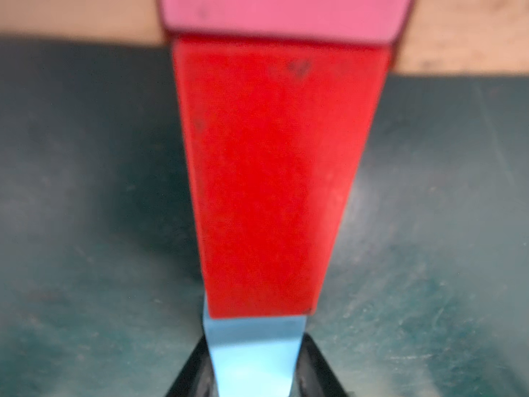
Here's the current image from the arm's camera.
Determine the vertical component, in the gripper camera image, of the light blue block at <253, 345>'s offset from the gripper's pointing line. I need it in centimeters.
up by 1.9
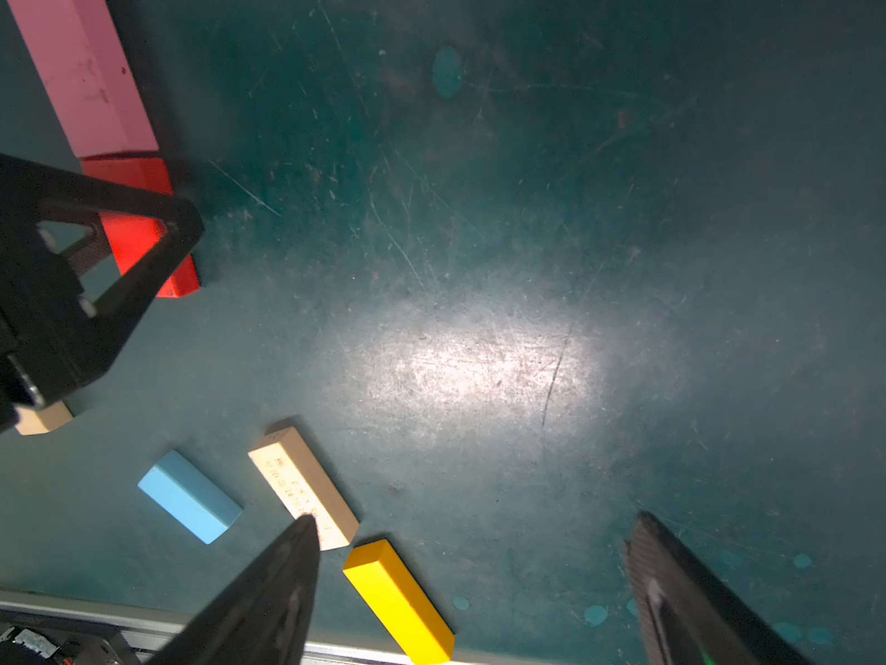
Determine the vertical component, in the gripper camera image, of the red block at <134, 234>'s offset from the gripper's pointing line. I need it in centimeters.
up by 5.0
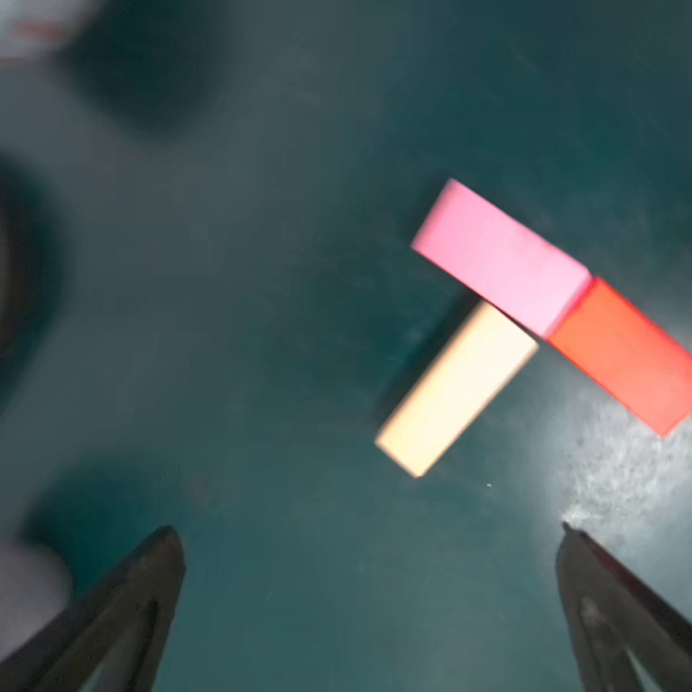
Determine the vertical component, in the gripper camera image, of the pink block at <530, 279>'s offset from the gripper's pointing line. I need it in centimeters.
up by 4.1
